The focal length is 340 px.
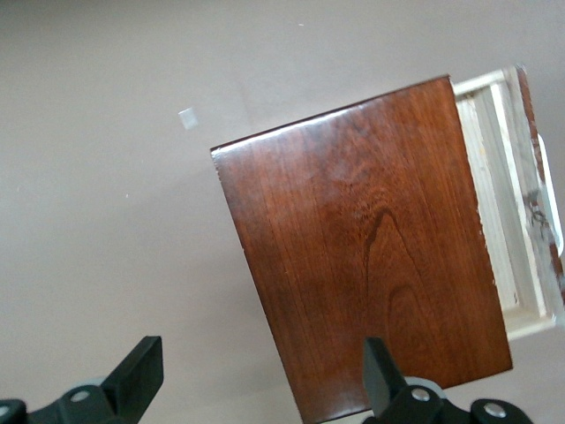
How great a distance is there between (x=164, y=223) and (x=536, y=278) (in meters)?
0.546

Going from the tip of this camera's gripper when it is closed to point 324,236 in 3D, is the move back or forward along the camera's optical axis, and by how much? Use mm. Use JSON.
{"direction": "forward", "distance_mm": 203}

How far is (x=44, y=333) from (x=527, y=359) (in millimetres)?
875

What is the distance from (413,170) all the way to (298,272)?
162mm

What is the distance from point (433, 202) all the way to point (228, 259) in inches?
13.92

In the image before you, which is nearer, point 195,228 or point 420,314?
point 420,314

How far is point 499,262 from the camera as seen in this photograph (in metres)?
0.458

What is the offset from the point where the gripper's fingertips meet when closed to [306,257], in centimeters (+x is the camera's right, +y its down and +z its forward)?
(3.4, -1.7, 20.7)

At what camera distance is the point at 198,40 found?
1.749ft

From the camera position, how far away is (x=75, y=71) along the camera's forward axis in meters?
0.540

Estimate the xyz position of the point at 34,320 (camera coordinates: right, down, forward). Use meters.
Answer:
(-0.448, 0.187, 0.606)

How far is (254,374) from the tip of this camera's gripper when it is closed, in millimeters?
514

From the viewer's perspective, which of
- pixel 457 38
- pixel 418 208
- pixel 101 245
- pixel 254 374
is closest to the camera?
pixel 418 208

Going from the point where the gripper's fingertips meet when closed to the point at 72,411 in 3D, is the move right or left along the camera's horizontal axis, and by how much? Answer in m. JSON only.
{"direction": "left", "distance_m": 0.052}

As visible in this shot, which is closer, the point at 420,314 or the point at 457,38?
the point at 420,314

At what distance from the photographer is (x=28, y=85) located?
543 millimetres

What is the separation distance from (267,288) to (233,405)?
381mm

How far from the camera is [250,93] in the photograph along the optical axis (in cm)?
54.6

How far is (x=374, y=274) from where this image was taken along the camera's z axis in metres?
0.374

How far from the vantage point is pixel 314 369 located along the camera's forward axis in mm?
393

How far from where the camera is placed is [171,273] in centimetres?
59.3

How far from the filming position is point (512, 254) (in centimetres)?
44.8

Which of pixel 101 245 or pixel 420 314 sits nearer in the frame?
pixel 420 314

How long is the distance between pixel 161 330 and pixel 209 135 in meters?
0.354

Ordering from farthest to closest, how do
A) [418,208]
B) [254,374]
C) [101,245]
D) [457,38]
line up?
1. [254,374]
2. [101,245]
3. [457,38]
4. [418,208]

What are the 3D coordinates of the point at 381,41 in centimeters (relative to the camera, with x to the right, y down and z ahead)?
(15.1, -27.4, 53.3)

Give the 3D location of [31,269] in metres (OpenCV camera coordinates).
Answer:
(-0.443, 0.094, 0.592)
